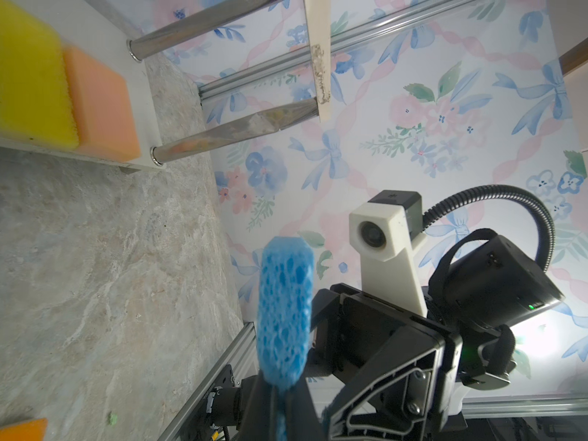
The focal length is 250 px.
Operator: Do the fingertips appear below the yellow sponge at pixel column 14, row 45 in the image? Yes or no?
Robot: yes
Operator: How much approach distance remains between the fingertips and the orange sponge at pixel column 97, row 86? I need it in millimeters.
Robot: 260 millimetres
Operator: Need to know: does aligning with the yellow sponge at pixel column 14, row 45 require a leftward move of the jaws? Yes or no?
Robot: yes
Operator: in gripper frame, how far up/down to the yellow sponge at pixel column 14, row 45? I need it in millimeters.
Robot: up: 124 millimetres
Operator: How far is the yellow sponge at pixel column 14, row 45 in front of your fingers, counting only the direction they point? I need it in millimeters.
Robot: 202 millimetres
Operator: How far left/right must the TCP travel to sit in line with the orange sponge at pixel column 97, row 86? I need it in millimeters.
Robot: left: 203 millimetres
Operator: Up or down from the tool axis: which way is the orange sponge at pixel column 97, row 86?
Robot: up
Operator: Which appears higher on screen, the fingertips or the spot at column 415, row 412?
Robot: the fingertips
